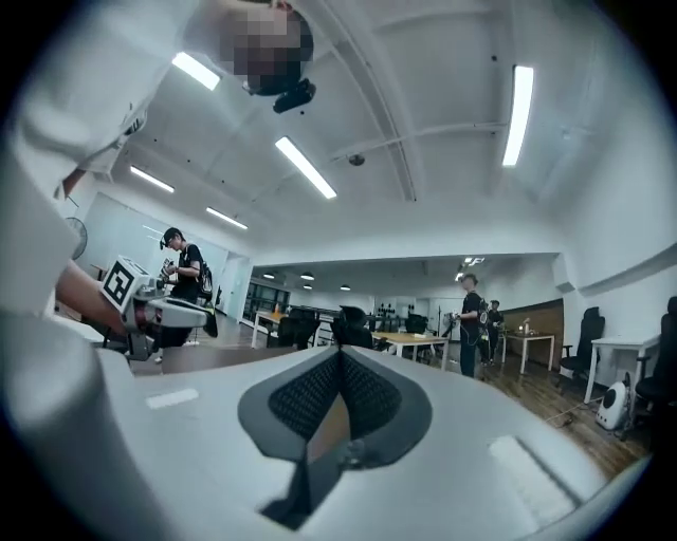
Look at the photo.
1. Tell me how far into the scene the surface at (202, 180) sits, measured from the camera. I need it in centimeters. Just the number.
296.9
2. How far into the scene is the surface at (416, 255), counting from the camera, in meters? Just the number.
2.669
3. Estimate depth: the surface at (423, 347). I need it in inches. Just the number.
125.3
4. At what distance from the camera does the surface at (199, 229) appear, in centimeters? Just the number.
409.0
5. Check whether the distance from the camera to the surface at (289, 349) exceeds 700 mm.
Yes
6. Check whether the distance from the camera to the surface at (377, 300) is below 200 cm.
No
